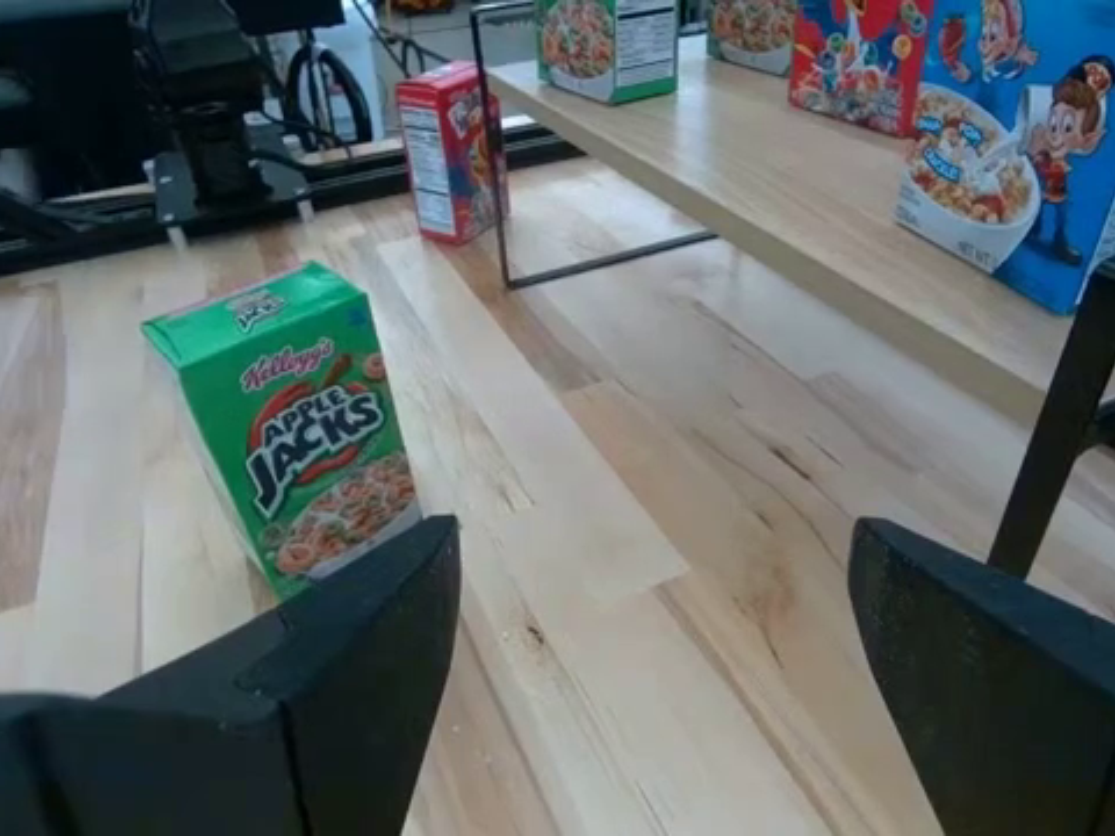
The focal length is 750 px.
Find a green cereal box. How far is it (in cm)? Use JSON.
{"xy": [268, 349], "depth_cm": 26.5}
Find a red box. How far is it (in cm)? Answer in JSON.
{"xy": [449, 154], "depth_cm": 56.4}
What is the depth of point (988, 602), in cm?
7.6
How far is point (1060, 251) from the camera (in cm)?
19.0
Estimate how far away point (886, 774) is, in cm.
25.0
